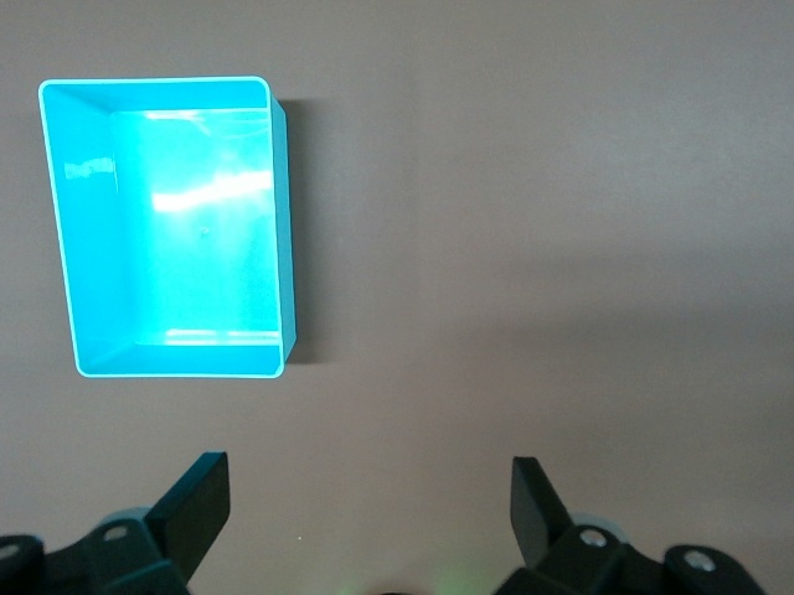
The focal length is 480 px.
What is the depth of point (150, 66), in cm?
57.5
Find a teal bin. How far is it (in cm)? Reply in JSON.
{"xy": [169, 180], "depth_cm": 60.1}
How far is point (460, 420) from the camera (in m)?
0.652
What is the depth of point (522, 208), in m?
0.597
